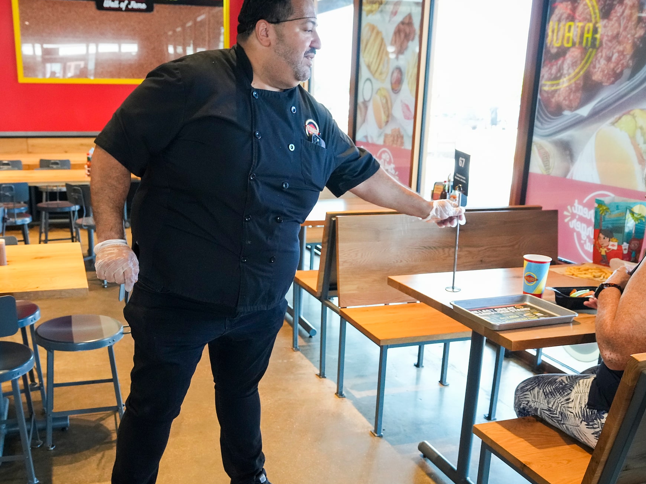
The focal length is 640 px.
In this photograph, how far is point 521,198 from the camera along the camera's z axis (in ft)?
13.1

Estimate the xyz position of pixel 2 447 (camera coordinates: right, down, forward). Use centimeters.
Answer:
(-139, 89, 268)

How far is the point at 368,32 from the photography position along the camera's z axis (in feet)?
19.3

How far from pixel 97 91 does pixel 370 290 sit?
20.4 ft

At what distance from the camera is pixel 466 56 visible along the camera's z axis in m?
4.68

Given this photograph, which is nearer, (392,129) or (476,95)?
(476,95)

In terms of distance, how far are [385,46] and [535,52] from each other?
1.95 m

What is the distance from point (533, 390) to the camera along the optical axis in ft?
7.21

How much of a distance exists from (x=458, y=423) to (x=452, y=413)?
99 mm

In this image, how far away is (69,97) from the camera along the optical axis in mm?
8166

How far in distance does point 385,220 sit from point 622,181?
117 cm

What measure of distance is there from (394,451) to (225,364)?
3.67 feet

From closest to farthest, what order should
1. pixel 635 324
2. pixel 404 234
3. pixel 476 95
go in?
pixel 635 324, pixel 404 234, pixel 476 95

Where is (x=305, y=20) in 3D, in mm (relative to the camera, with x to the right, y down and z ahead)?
(-51, -628, 1859)

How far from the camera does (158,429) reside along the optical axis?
1983 millimetres

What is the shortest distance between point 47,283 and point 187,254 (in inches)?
40.8

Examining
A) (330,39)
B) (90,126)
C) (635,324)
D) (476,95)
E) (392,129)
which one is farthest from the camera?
(90,126)

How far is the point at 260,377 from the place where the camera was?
215cm

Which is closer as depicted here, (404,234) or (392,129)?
(404,234)

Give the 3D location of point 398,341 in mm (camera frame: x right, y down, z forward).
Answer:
(340, 458, 2938)

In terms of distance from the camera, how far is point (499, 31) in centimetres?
434

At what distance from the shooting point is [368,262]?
3339 millimetres

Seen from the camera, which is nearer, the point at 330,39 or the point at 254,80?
the point at 254,80
